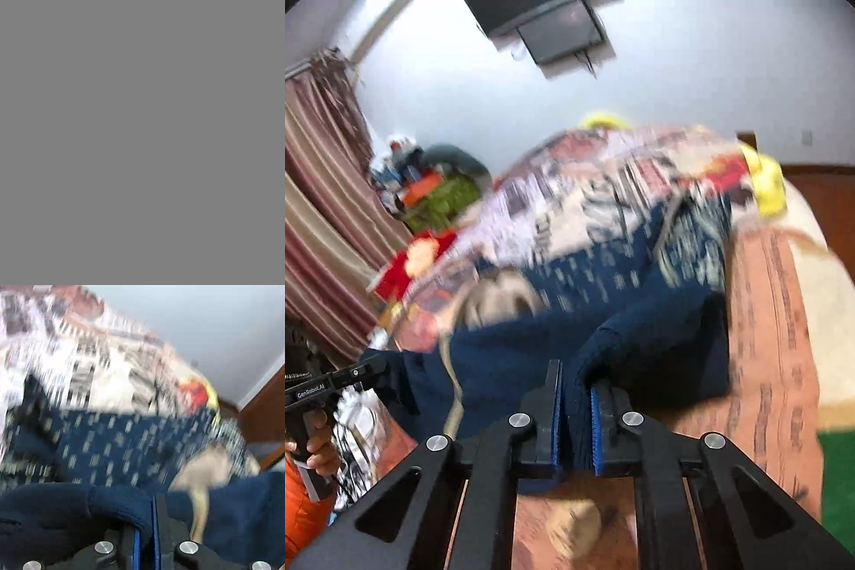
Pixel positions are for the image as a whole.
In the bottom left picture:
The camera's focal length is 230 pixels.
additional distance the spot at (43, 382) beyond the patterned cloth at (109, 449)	8 centimetres
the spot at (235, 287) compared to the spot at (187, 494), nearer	the spot at (187, 494)
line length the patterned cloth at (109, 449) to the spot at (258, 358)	226 centimetres
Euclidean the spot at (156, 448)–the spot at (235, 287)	174 centimetres
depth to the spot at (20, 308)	51 centimetres
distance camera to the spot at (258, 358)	208 centimetres
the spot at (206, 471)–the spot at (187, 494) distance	5 centimetres
